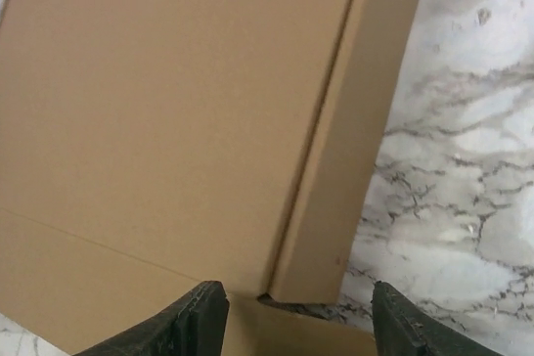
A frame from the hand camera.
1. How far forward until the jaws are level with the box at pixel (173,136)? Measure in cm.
About 7.5 centimetres.
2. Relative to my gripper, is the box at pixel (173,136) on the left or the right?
I'd say left.
